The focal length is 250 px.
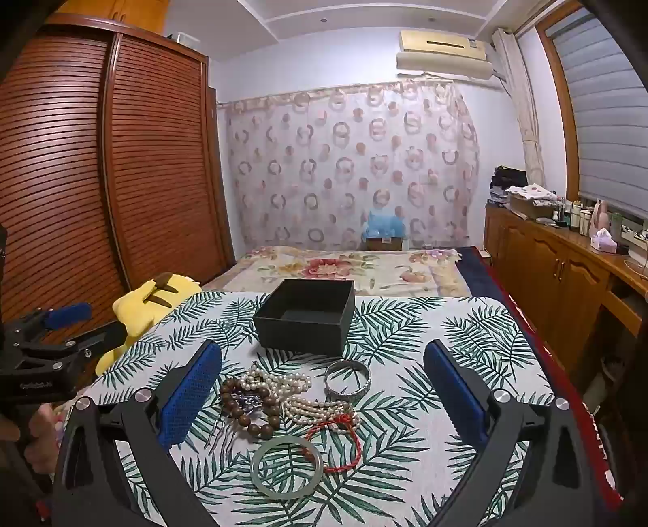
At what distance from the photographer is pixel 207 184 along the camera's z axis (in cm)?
128.8

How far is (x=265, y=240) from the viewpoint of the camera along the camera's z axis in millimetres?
2423

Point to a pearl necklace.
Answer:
(310, 409)

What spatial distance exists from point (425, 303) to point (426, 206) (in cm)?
184.7

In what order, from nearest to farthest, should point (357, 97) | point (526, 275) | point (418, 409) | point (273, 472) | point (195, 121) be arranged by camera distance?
point (273, 472)
point (418, 409)
point (195, 121)
point (526, 275)
point (357, 97)

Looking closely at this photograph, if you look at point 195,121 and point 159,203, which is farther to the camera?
point 195,121

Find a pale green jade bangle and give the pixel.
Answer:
[288,466]

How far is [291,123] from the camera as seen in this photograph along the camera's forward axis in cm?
193.9

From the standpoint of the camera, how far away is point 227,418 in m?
0.24

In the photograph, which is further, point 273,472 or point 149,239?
point 149,239

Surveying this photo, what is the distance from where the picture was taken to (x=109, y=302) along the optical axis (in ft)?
2.30

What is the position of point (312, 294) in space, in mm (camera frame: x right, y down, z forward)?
(-19, 37, 439)

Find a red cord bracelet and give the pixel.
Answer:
[344,446]

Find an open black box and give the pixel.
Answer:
(306, 316)

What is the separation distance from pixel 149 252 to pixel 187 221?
1.041 ft

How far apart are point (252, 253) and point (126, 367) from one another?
1.32 metres

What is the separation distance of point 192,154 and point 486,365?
1483mm

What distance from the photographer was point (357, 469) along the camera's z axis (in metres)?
0.18

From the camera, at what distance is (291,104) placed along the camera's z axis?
1.87 metres

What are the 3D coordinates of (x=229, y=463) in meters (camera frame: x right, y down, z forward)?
(-0.094, 0.190, 0.185)

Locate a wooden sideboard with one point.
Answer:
(567,268)

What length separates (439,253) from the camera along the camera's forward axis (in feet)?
4.59

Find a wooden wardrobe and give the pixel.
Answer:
(101, 170)
